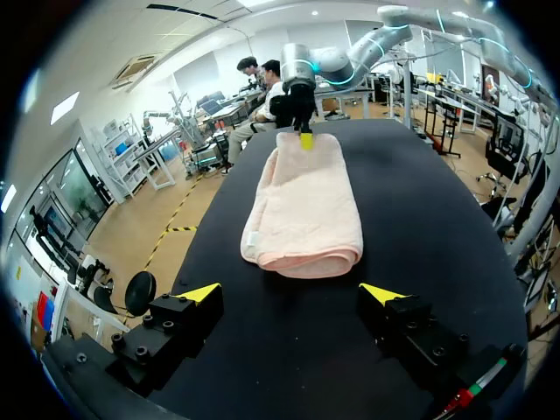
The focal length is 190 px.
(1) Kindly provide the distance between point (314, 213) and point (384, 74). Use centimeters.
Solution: About 429 centimeters apart.
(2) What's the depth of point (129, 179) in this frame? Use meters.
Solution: Somewhere near 2.58 meters.
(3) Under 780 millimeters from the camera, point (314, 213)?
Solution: yes
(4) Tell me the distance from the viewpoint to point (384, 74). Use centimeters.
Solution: Estimated at 265 centimeters.
